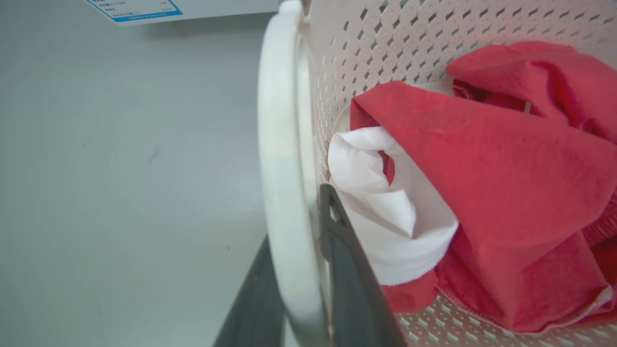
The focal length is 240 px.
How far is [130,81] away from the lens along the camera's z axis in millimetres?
258

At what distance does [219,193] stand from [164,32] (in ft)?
0.644

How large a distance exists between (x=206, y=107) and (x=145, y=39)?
111 millimetres

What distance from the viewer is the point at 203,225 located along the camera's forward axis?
0.249 metres

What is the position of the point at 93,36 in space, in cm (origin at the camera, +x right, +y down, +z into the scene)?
(-25.4, -17.4, 25.9)

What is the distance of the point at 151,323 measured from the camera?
23.4 cm

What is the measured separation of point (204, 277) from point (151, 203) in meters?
0.100

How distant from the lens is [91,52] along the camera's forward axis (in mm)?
259

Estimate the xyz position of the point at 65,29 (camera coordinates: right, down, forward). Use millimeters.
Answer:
(-294, -187, 258)

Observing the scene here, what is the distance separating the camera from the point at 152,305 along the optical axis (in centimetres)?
23.9

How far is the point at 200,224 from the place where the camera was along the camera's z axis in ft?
0.816

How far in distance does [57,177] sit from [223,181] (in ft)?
0.644

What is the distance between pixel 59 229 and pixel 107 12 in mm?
236

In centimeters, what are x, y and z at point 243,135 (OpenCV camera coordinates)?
(-7.1, -5.2, 25.0)

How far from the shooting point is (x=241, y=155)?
0.816 ft

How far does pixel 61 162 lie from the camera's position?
253 mm

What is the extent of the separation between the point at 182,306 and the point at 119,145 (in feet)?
0.623

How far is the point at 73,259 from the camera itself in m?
0.247
